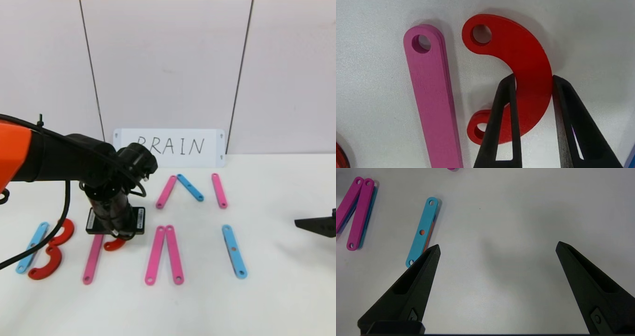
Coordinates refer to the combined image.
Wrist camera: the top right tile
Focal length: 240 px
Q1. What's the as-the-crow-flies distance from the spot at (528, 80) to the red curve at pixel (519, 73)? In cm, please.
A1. 0.6

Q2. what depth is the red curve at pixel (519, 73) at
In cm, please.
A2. 11.6

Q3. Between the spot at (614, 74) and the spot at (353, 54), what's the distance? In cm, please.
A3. 13.7

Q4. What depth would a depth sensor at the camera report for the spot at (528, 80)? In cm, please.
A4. 11.7

